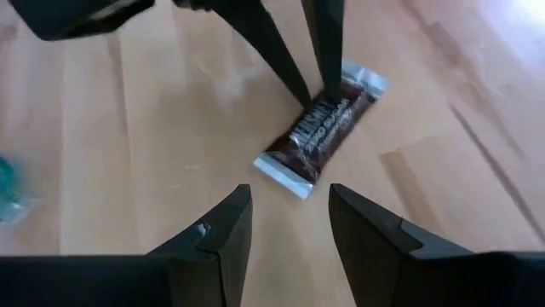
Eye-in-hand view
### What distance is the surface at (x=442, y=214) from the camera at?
From where the picture was taken, the surface at (x=442, y=214) is about 12.3 cm away.

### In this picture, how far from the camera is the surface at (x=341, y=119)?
The distance between the lens and the surface at (x=341, y=119) is 14.1 cm.

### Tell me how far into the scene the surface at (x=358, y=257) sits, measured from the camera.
The distance between the lens and the surface at (x=358, y=257) is 8.1 cm.

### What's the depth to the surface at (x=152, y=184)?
The camera sees the surface at (x=152, y=184) at a depth of 15.5 cm.

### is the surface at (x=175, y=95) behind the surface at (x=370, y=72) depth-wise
yes

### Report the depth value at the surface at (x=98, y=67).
The camera is separated from the surface at (x=98, y=67) by 19.8 cm.

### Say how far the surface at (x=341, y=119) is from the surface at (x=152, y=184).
From the surface at (x=341, y=119) to the surface at (x=152, y=184) it is 10.8 cm.

